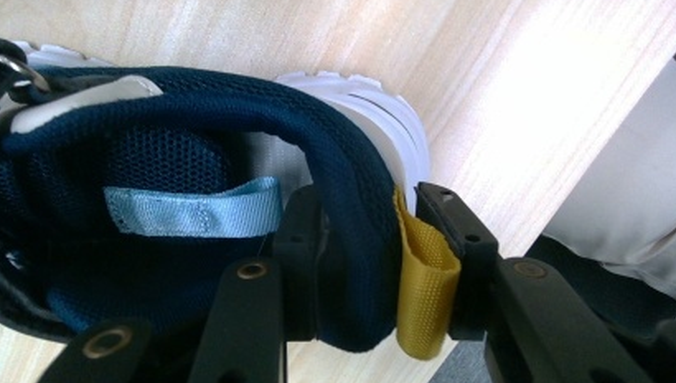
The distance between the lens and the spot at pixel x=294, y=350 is 7.8 inches.
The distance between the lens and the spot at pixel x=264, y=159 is 4.8 inches.
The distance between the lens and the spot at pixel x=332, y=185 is 3.4 inches.
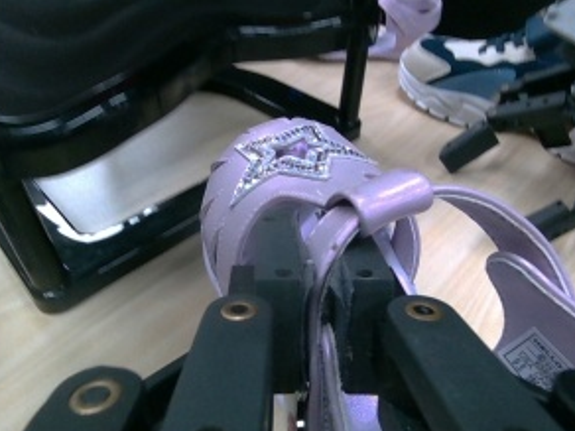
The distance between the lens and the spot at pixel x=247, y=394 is 2.1 inches.
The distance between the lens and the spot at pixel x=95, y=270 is 8.9 inches.
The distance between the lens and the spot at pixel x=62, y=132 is 6.3 inches.
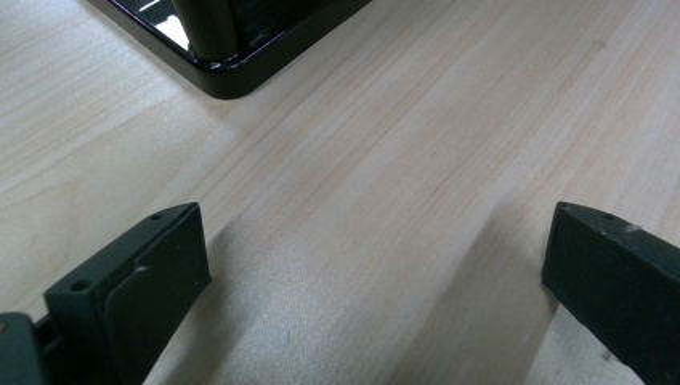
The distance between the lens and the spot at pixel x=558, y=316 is 3.6 inches.
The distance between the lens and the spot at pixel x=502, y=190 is 4.3 inches.
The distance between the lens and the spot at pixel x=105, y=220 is 4.1 inches.
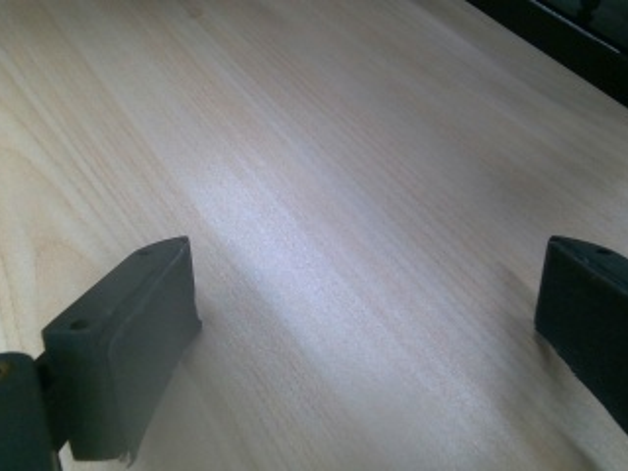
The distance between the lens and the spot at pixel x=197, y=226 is 4.6 inches.
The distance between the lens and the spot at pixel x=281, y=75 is 5.6 inches.
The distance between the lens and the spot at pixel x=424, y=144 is 5.0 inches.
